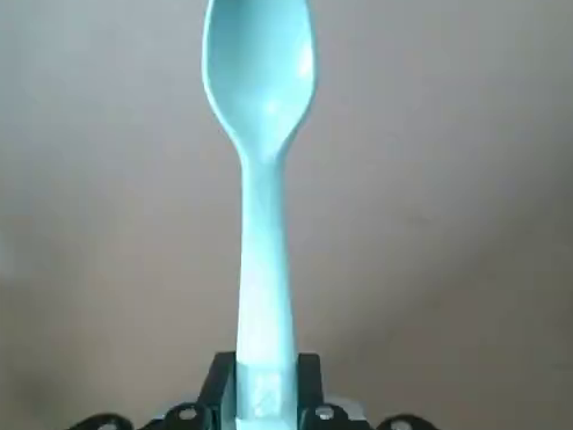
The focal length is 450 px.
- the spot at pixel (566, 283) depth: 32.4 cm
- dist the small spoon at (261, 158) to the spot at pixel (530, 233): 26.8 cm
- distance from camera to the small spoon at (261, 158): 13.0 cm
- Euclidean distance the spot at pixel (566, 283) to the spot at pixel (174, 119): 34.7 cm
